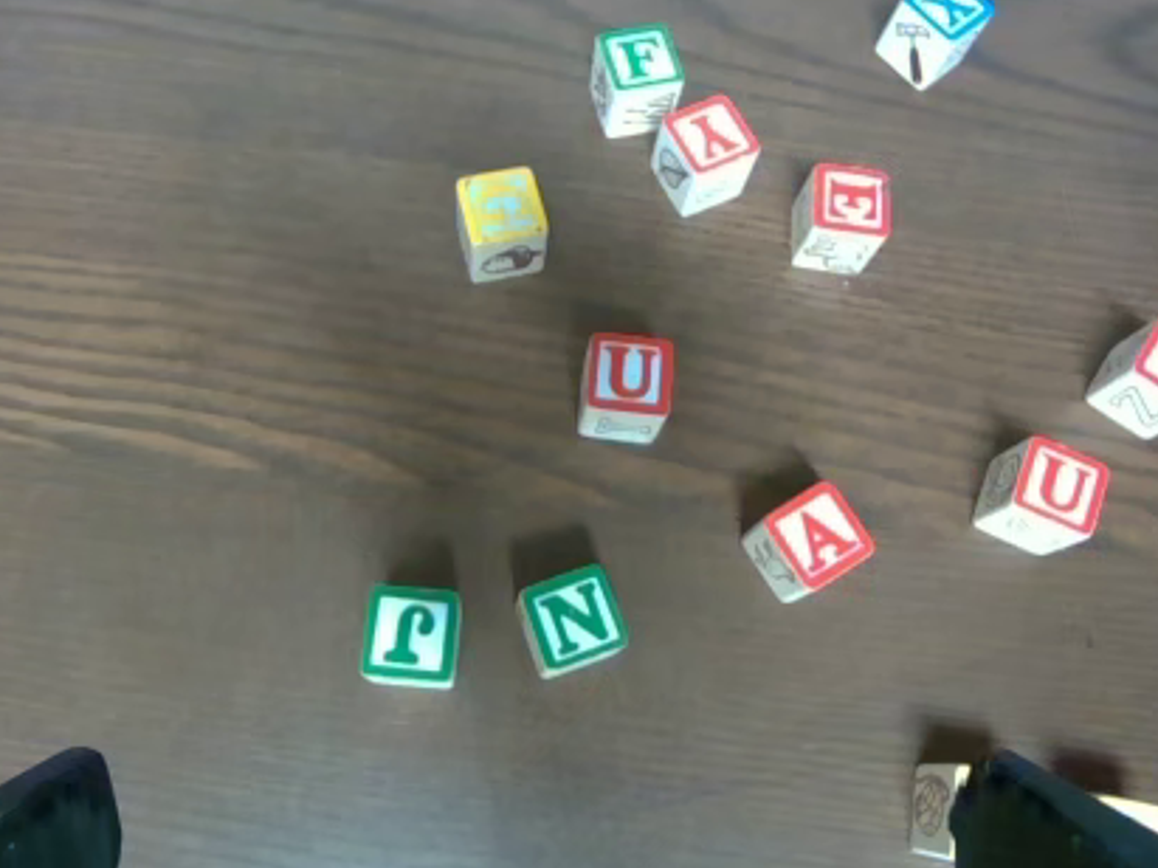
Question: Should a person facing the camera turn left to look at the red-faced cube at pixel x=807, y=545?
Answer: yes

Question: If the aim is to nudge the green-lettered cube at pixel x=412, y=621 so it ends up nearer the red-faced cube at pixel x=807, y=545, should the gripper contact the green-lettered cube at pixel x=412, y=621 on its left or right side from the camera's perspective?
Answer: left

